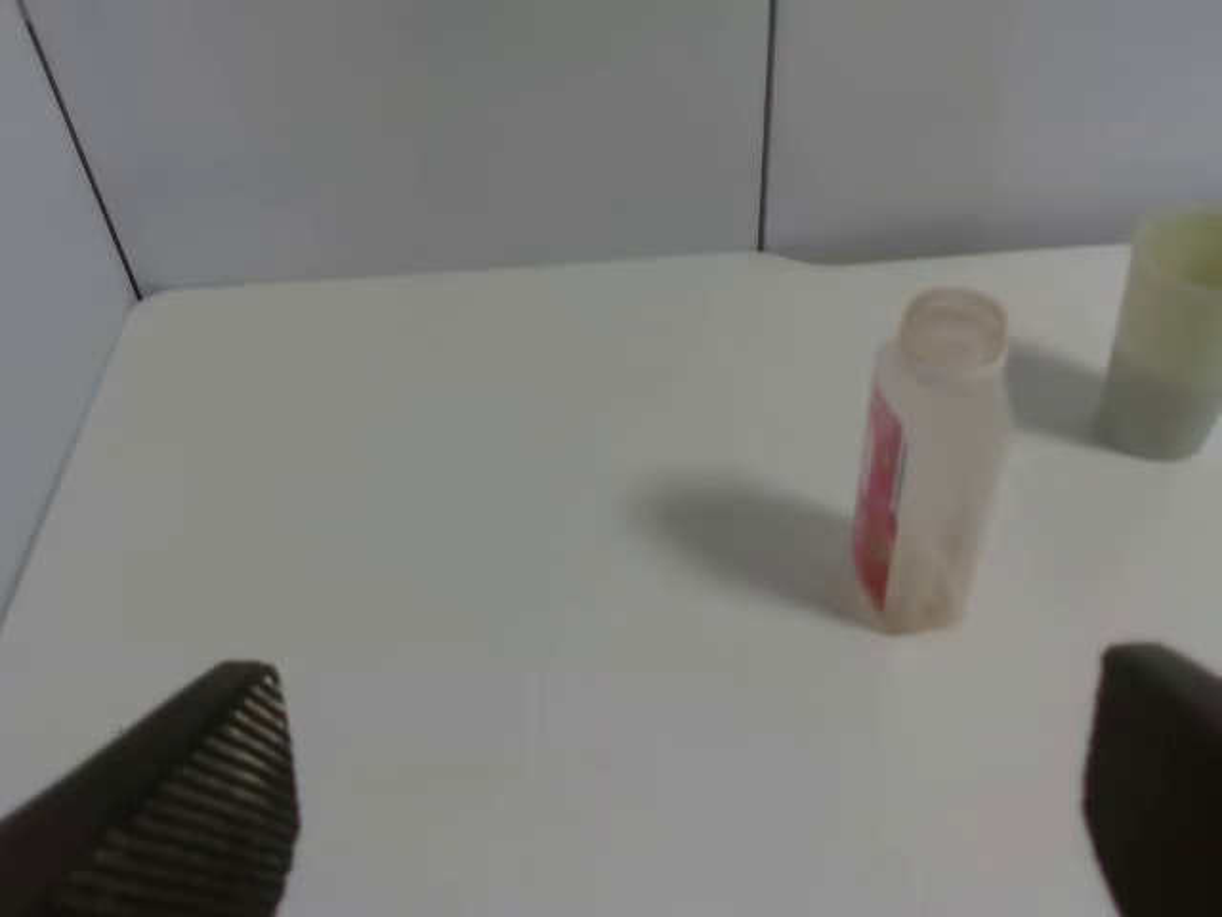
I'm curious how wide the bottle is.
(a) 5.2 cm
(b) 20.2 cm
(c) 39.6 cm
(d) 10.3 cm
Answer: a
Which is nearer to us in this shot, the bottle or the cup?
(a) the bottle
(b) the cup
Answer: a
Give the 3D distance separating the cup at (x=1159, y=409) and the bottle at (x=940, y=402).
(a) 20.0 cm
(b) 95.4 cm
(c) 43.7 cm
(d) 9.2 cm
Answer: a
